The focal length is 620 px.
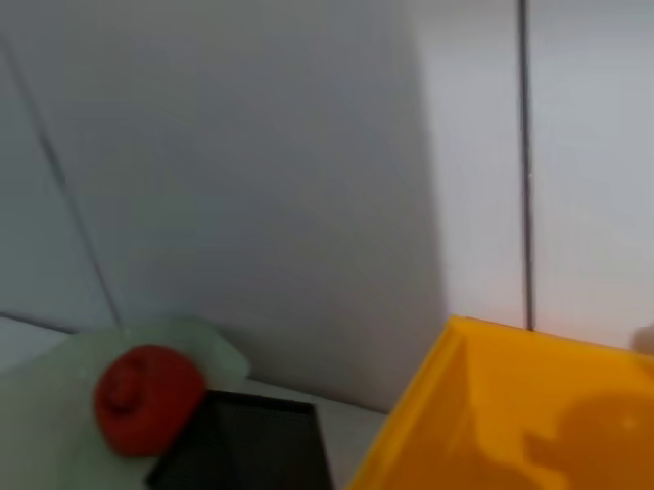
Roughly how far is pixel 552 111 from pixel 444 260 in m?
0.12

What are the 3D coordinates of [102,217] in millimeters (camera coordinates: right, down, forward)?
(-195, -24, 526)

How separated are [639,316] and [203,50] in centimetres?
30.8

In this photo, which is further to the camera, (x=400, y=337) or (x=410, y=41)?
(x=400, y=337)

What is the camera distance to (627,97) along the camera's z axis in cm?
29.2

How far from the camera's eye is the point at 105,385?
458mm

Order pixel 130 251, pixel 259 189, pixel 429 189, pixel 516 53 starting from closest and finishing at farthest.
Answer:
pixel 516 53
pixel 429 189
pixel 259 189
pixel 130 251

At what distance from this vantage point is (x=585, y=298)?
0.35 metres

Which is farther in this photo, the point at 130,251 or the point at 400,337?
the point at 130,251

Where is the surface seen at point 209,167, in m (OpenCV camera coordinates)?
(-0.090, -0.057, 0.449)

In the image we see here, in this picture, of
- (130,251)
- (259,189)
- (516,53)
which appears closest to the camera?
(516,53)

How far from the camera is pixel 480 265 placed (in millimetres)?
376

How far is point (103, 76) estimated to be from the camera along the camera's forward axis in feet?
1.48

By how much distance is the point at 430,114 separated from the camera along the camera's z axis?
34.3cm

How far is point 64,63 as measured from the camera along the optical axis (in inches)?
18.23

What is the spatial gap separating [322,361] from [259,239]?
0.11 m

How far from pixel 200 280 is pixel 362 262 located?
0.16m

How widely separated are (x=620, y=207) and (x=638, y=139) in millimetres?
38

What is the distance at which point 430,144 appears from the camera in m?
0.35

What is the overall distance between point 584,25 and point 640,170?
77mm

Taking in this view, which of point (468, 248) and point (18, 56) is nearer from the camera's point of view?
point (468, 248)

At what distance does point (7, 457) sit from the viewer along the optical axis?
468 millimetres

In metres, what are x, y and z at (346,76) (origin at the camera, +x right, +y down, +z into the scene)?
(0.007, -0.099, 0.360)
